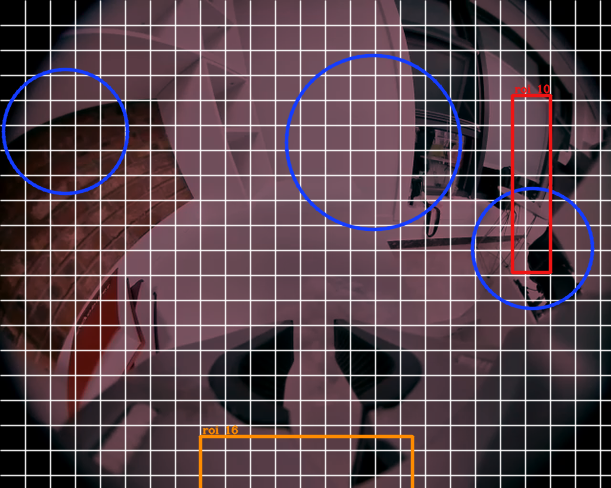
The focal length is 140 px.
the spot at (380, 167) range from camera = 0.812 m
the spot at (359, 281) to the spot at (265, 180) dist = 0.656 m
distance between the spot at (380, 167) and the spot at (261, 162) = 0.728 m
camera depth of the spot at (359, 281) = 0.167 m
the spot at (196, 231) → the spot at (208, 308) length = 0.328 m
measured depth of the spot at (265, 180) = 0.642 m
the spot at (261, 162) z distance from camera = 0.588 m
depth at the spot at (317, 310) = 0.149 m
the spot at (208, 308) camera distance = 0.169 m
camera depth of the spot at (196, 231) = 0.379 m
